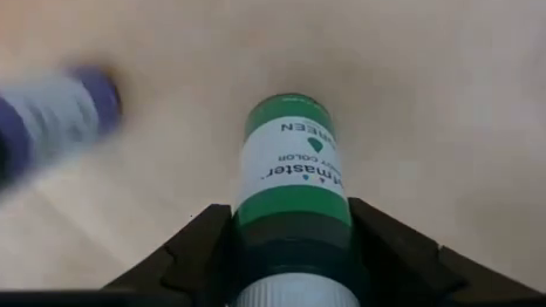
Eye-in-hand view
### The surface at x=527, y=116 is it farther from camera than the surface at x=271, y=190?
yes

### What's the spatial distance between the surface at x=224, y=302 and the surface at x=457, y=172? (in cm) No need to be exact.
As the crow flies, the surface at x=224, y=302 to the surface at x=457, y=172 is 11 cm.

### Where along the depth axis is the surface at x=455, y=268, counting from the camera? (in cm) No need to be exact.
Relative to the camera, the surface at x=455, y=268 sits at a depth of 7 cm.

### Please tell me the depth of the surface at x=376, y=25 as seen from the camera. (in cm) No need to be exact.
The picture puts the surface at x=376, y=25 at a depth of 14 cm.

